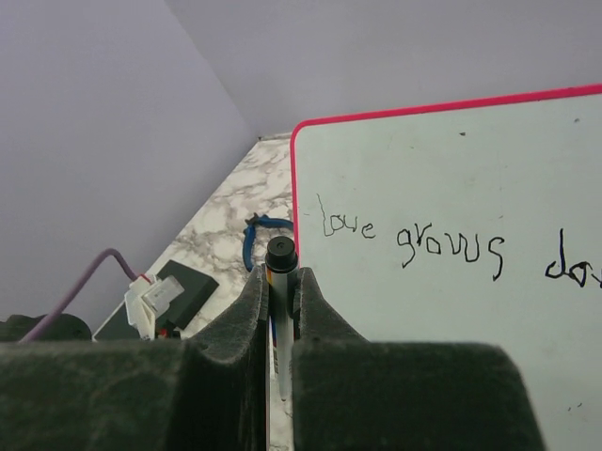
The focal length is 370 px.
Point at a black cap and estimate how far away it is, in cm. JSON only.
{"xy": [280, 258], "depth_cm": 11.2}
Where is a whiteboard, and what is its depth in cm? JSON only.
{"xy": [400, 190], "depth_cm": 32.3}
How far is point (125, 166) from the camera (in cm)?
80.1
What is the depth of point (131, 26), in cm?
78.3
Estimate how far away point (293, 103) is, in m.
0.901
